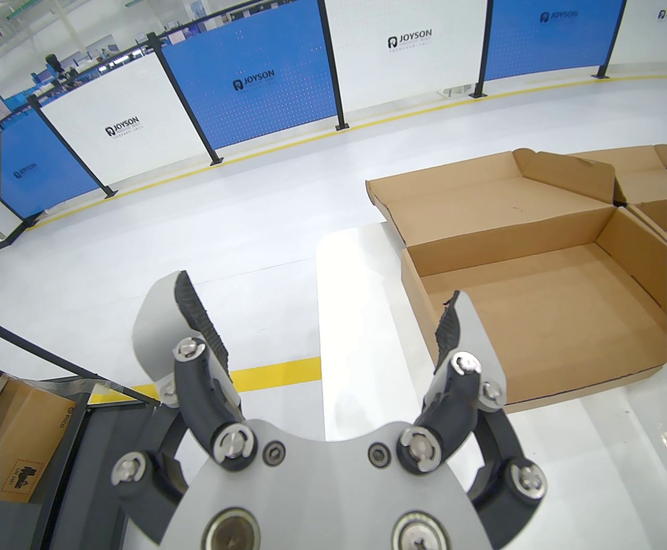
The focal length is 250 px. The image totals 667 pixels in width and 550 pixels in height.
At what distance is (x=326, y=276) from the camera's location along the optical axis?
1.427 feet

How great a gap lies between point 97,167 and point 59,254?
1217 mm

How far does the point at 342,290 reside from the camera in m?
0.407

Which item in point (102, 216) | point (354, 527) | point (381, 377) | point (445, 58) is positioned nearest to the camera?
point (354, 527)

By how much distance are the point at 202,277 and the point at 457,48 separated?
302.7 cm

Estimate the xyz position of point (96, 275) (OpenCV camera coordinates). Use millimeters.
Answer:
(-1763, -34, 1861)

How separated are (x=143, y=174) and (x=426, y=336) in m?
3.783

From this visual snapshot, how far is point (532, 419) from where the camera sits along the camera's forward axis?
243 mm

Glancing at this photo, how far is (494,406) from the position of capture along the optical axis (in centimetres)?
7.9

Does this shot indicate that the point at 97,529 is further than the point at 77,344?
No

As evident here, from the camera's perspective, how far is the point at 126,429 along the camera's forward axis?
0.732 m

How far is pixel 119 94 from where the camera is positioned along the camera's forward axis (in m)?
2.310

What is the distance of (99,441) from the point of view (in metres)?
0.715

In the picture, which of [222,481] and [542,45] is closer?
[222,481]

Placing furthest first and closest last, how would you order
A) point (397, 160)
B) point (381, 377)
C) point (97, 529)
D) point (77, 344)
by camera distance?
point (397, 160), point (77, 344), point (97, 529), point (381, 377)

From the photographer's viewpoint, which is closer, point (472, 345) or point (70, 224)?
point (472, 345)

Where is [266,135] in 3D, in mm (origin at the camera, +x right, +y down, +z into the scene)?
(-646, -1655, 2814)

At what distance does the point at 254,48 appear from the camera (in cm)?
217.0

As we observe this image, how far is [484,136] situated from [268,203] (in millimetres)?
1842

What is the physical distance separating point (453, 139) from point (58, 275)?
3.533m

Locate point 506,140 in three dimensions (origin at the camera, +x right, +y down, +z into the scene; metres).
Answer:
(1.423, -1.083, 1.844)

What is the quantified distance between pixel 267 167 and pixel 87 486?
2.504 meters

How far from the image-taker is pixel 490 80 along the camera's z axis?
8.344 feet
